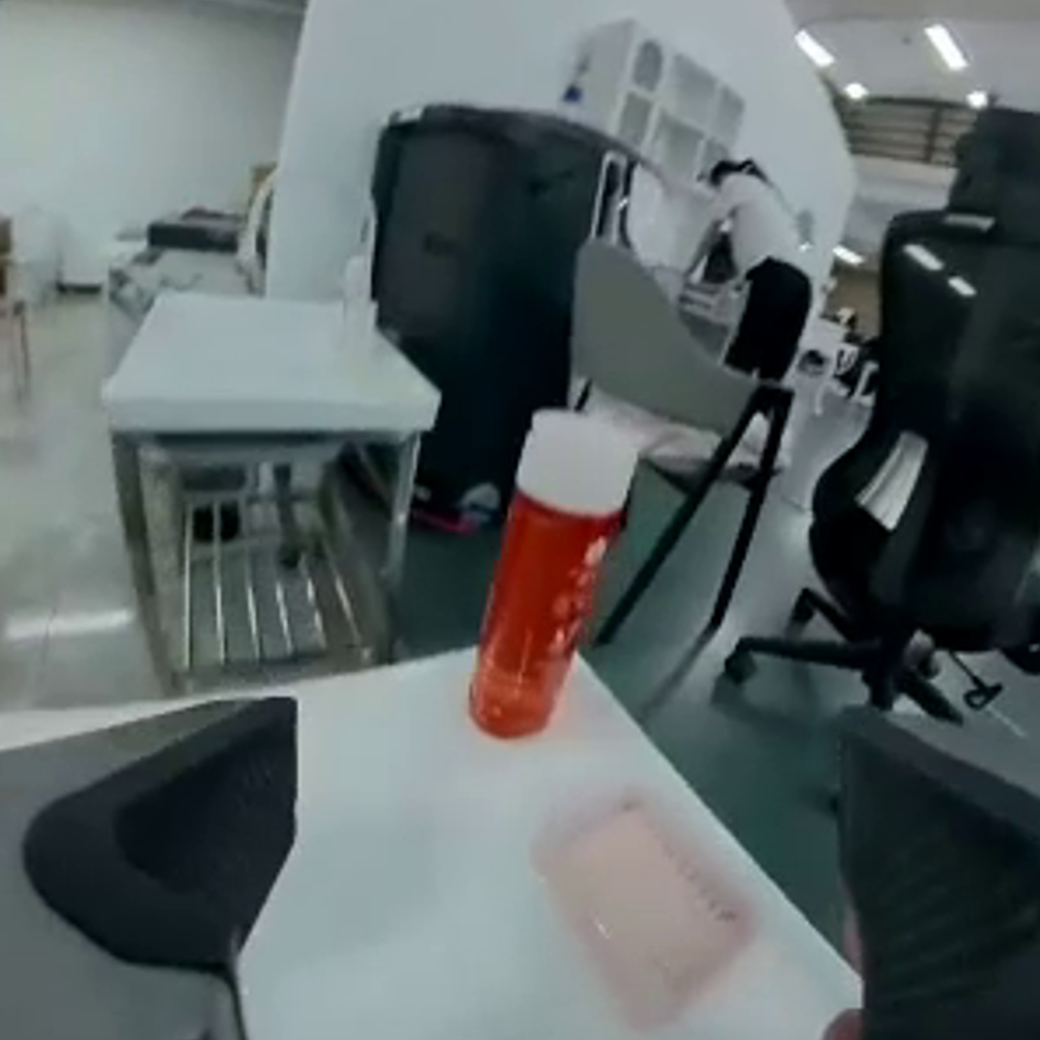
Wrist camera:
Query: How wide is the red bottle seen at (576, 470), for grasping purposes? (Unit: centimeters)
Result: That'd be about 5.1 centimeters.
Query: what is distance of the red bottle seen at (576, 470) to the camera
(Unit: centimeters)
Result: That's 24.5 centimeters.
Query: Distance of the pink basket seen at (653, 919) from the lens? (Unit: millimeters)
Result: The depth is 230 millimeters.
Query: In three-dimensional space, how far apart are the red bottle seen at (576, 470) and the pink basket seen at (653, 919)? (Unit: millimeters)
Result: I get 251 millimeters.
